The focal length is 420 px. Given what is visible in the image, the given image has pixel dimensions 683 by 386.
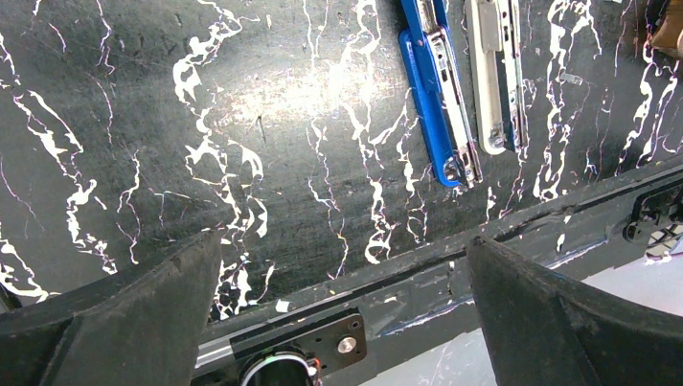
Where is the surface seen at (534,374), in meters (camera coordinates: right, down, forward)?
(0.045, 0.043, 0.096)

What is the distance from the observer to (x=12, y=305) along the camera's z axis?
0.950 feet

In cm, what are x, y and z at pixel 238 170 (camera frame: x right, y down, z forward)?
(-7.7, -1.7, 31.3)

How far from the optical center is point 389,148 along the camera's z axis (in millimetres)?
357

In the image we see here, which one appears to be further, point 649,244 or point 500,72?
point 649,244

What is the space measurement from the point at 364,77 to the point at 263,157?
99 mm

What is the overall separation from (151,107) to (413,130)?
0.206 metres

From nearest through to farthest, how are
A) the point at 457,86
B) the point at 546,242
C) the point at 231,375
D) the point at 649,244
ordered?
the point at 457,86 → the point at 231,375 → the point at 546,242 → the point at 649,244

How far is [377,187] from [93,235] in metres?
0.223

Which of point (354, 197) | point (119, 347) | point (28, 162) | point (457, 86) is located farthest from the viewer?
point (354, 197)

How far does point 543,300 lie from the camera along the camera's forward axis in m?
0.091

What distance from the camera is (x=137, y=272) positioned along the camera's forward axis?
10.3 cm

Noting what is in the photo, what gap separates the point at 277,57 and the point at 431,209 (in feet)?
0.681

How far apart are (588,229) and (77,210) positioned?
0.559 m

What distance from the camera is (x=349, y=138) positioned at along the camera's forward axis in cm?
33.7

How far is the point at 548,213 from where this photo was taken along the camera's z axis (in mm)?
484

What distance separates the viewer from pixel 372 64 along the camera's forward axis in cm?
31.8

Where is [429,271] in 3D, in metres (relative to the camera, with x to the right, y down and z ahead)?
(0.095, 0.084, 0.445)

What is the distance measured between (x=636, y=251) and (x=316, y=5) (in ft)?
1.929

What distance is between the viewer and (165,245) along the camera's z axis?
0.315 metres

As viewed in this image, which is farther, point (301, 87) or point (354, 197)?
point (354, 197)

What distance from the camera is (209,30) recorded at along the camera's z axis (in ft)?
0.873

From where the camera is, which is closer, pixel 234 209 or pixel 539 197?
pixel 234 209
